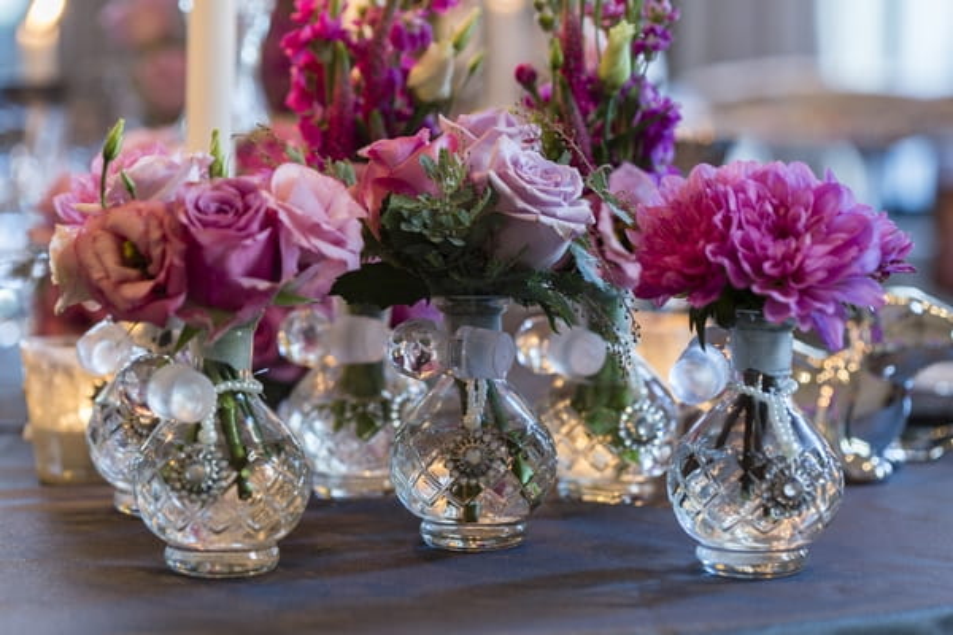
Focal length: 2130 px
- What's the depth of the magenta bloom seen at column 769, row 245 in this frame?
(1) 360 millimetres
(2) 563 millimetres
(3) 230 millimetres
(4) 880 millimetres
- (4) 880 millimetres
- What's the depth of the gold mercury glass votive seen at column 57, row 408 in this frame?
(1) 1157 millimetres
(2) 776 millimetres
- (1) 1157 millimetres
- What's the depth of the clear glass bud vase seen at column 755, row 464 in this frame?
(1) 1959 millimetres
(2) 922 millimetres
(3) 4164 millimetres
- (2) 922 millimetres
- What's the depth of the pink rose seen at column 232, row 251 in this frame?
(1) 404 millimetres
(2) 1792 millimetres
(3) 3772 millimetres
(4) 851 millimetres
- (4) 851 millimetres
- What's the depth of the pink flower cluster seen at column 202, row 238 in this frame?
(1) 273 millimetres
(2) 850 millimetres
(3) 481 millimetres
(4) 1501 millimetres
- (2) 850 millimetres
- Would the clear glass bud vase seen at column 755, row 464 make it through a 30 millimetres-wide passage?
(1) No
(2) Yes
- (1) No
